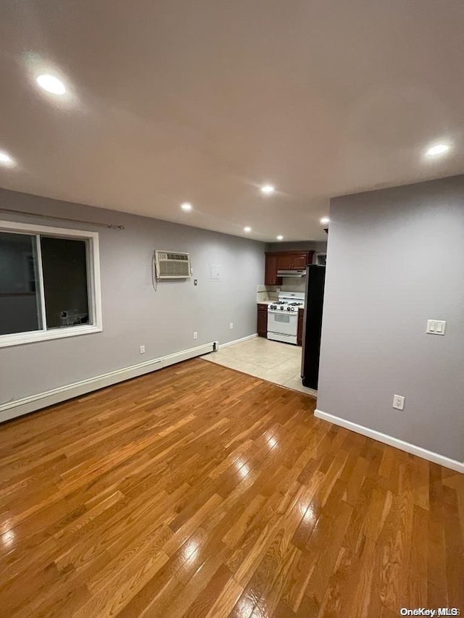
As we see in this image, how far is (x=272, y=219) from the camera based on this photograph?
362 cm

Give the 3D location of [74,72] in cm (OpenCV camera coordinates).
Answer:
(-61, -92, 100)

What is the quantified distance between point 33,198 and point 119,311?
1532 mm

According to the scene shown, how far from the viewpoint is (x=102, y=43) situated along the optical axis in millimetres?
873

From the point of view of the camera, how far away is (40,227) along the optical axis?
8.87 ft

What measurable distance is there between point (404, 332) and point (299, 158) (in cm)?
169

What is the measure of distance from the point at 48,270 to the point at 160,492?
2.62m

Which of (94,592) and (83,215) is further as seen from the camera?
(83,215)

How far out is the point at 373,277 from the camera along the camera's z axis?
2.35 m

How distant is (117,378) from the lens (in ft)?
11.4

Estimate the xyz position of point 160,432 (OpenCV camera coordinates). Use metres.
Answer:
(-0.69, 1.21, 2.50)

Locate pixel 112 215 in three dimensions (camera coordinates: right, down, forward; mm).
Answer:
(-1521, -1186, 3258)

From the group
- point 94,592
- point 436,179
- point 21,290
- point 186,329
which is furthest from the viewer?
point 186,329

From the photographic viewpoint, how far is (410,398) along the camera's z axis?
225 cm

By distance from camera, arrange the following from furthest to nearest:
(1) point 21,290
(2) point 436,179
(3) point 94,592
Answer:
(1) point 21,290 > (2) point 436,179 > (3) point 94,592

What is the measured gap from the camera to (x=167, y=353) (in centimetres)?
418

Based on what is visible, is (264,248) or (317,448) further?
(264,248)

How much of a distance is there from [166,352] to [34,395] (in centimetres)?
176

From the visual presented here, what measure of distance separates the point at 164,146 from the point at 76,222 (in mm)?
1912

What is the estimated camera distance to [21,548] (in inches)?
56.7

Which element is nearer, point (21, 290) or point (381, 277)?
point (381, 277)

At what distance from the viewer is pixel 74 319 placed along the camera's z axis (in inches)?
127

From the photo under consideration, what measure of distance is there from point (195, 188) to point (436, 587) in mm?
3067
